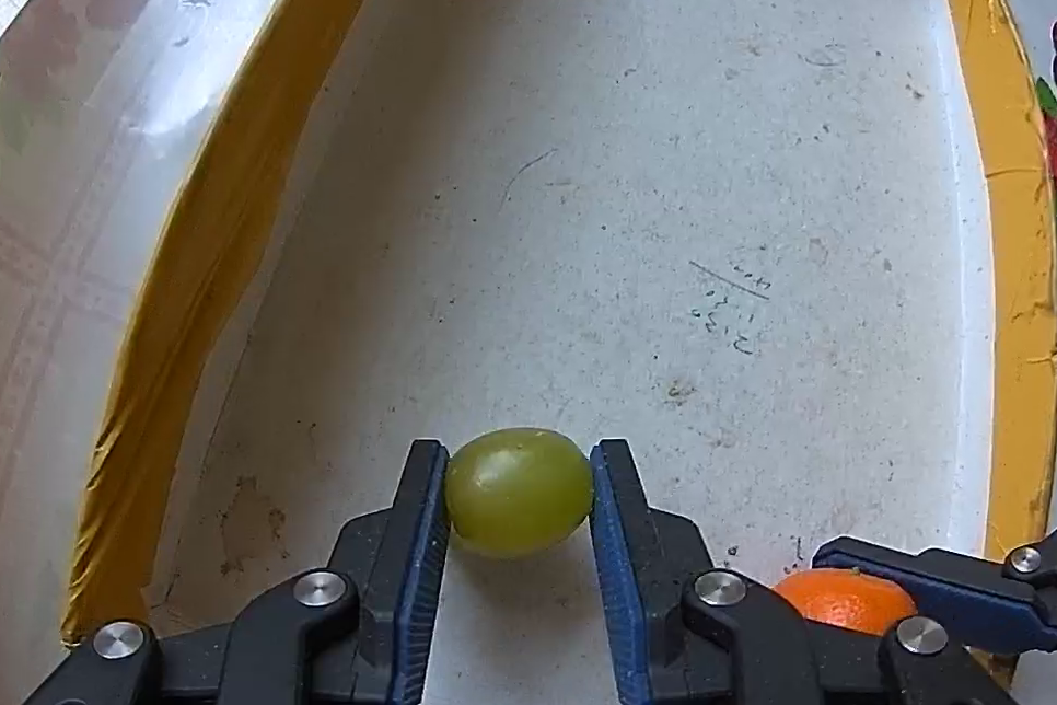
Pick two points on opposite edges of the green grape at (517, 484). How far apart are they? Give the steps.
Actual size: about 2.3 cm
Endpoints: (510, 428), (526, 556)
Size in pixels = sqrt((526 - 510)^2 + (556 - 428)^2) = 129 px
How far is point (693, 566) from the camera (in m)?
0.084
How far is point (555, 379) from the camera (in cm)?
14.3
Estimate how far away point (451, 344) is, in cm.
14.1
